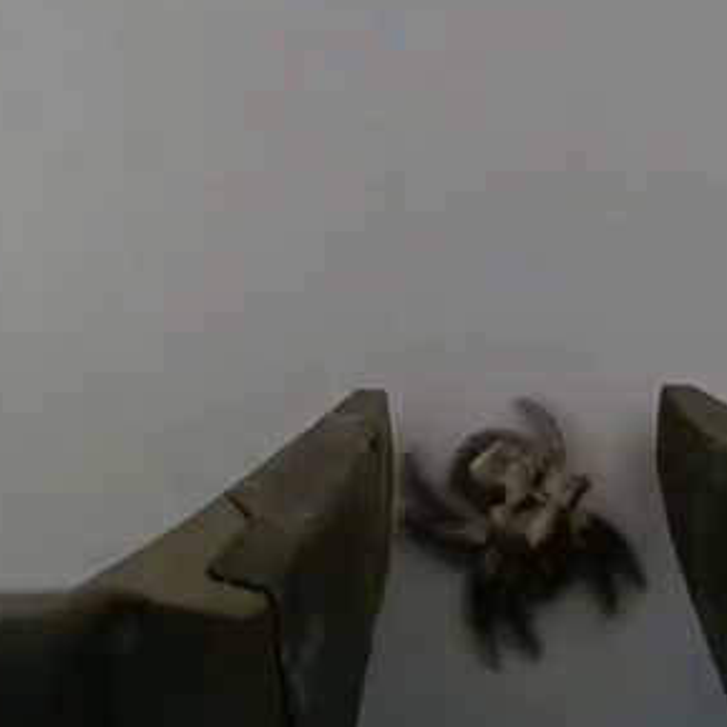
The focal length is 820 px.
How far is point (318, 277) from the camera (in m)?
0.125
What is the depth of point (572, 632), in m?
0.099
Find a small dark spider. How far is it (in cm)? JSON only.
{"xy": [514, 524], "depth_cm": 10.6}
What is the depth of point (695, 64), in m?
0.150
